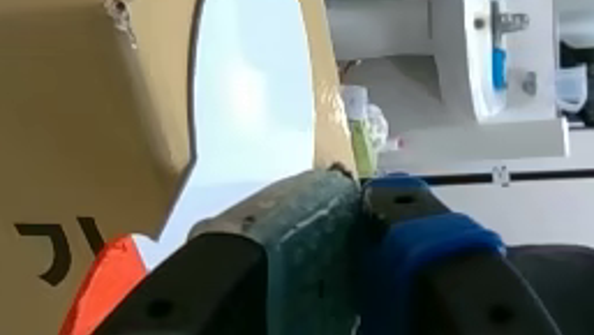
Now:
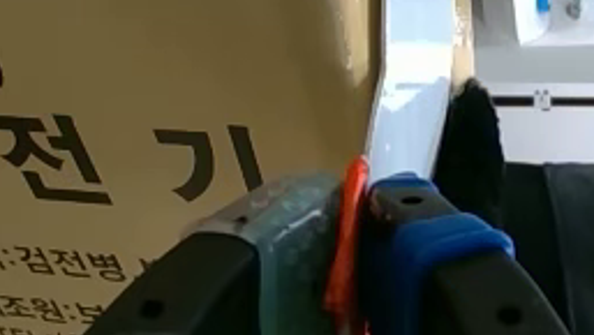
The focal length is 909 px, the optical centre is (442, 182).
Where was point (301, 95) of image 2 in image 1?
[133, 188]
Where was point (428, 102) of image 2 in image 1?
hidden
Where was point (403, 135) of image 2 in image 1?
hidden
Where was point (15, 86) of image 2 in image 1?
out of view
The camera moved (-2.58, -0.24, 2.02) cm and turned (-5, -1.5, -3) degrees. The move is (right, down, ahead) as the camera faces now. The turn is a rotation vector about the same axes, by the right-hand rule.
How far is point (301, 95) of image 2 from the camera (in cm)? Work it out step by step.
Match in image 1: (133, 188)
Lens distortion: small
Corrected for the turn = (133, 188) rotated by (5, 1.5, 3) degrees = (160, 93)
Disparity in x = 160 - 301 = -141 px
Pixels from centre = 160 - 442 = -282 px
Depth = (focal length · move right - pixels from centre · move ahead) / disparity = (909 · (-2.58) - (-282) · 2.02) / (-141) = (-2345.22 - (-569.64)) / (-141) = -1775.58 / (-141) = 12.6 cm
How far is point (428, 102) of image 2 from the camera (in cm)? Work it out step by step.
Match in image 1: hidden, so can't triangulate
Estimated depth ≈ 16.3 cm
